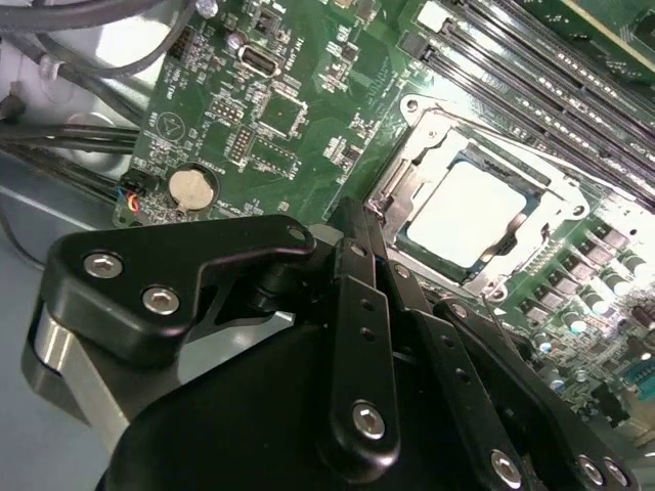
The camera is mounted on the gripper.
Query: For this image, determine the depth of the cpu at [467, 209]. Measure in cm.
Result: Somewhere near 18.1 centimeters.
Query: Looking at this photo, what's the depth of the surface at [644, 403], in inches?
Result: Roughly 9.1 inches from the viewpoint.
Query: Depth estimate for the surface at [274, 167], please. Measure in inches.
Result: About 7.2 inches.
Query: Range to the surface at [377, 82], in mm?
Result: Somewhere near 164 millimeters.
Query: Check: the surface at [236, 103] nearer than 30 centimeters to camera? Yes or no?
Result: yes
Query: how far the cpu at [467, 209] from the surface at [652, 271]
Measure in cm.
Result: Around 10.9 centimeters.
